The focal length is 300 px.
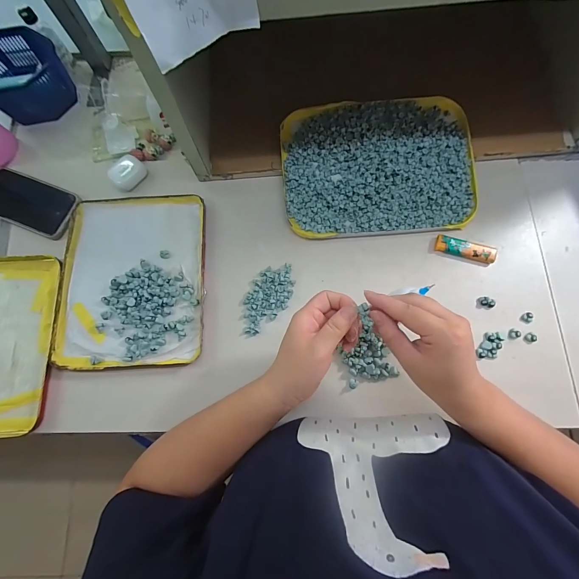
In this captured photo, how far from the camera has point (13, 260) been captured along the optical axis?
1.493 ft

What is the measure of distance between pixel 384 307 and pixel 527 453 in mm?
174

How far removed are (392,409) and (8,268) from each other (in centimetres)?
58.3

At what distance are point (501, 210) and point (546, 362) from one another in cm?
21.6

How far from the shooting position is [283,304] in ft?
1.363

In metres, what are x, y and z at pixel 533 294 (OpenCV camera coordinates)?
(0.330, 0.007, 0.408)

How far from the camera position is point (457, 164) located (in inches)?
17.36

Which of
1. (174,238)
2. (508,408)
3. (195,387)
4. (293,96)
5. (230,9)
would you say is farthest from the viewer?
(293,96)

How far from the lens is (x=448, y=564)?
0.189 meters

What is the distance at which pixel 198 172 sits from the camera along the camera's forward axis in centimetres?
45.3

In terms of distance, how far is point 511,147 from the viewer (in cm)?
46.1

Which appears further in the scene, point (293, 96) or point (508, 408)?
point (293, 96)

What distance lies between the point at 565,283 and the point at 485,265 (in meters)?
0.106

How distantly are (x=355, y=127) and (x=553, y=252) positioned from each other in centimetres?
33.2

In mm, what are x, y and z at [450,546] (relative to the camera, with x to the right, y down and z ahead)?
(105, 168, 198)

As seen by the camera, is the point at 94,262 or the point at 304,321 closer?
the point at 304,321

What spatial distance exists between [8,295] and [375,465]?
52.9 centimetres

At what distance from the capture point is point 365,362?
0.388 m

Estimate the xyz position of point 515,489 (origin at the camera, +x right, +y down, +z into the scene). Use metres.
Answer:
(0.173, 0.153, 0.231)

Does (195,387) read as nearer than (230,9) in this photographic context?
No

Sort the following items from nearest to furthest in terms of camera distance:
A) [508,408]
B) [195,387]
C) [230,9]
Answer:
1. [230,9]
2. [508,408]
3. [195,387]

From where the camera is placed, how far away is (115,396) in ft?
1.326

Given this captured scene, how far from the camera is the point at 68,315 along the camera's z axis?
42.5cm
